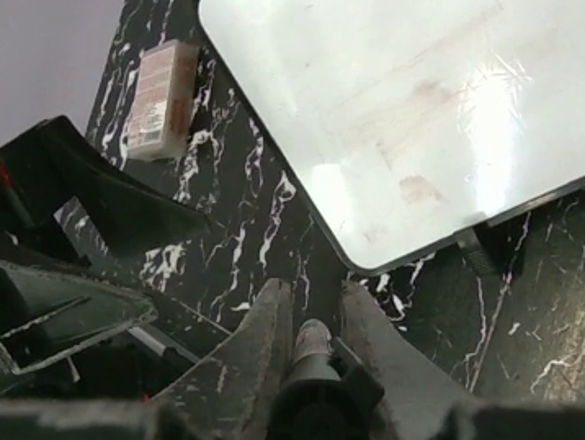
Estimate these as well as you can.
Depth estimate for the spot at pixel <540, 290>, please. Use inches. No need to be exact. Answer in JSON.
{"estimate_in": 14}
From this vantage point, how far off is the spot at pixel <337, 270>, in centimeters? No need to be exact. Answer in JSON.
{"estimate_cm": 46}
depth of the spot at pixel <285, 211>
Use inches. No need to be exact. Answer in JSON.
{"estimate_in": 20}
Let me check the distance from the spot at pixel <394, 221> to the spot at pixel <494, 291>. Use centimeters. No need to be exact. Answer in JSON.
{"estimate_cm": 7}
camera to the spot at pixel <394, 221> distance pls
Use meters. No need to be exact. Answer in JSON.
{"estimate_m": 0.39}
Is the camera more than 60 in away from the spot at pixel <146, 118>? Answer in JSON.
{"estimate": false}
